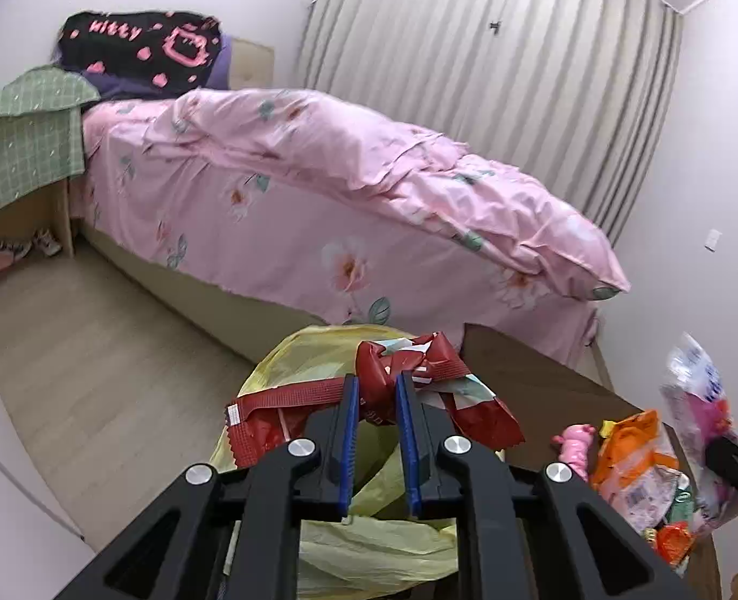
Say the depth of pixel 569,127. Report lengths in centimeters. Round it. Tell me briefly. In this image, the depth of pixel 569,127 is roughly 170 cm.
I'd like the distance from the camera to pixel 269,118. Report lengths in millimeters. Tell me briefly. The distance from the camera to pixel 269,118 is 589 mm.
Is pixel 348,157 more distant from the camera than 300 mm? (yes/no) Yes
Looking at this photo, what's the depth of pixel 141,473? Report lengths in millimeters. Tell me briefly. The estimated depth of pixel 141,473 from the camera is 554 mm.
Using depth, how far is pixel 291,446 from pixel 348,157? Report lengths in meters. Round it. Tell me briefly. Taking depth into account, pixel 291,446 and pixel 348,157 are 0.51 m apart.
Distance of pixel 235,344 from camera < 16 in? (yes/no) No
